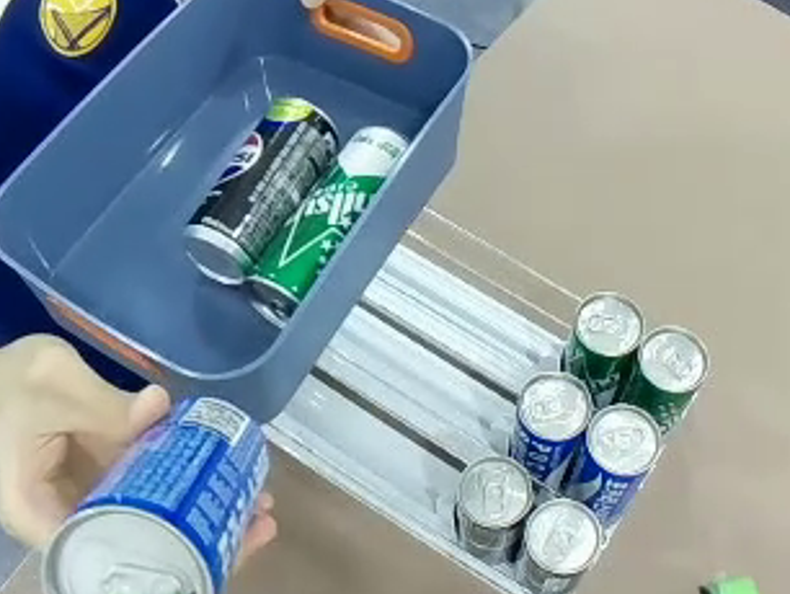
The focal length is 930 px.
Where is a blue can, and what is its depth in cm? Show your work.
Position in the image: (556, 404)
Endpoints: (517, 421), (582, 439)
Size in pixels = √((582 - 517)² + (439 - 421)²) = 67 px
Actual size ≈ 4.6 cm
Depth = focal length × actual size / size in pixels = 930 × 4.6 / 67 = 63.9 cm
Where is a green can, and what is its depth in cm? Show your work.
Position in the image: (298, 256)
Endpoints: (259, 309), (385, 129)
Size in pixels = √((385 - 259)² + (309 - 129)²) = 220 px
Actual size ≈ 14.2 cm
Depth = focal length × actual size / size in pixels = 930 × 14.2 / 220 = 60.0 cm
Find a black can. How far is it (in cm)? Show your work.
Position in the image: (285, 153)
Endpoints: (228, 165), (290, 212)
Size in pixels = √((290 - 228)² + (212 - 165)²) = 78 px
Actual size ≈ 4.9 cm
Depth = focal length × actual size / size in pixels = 930 × 4.9 / 78 = 58.4 cm
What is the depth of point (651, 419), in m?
0.625
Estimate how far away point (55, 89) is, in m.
0.621
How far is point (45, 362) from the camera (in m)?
0.443
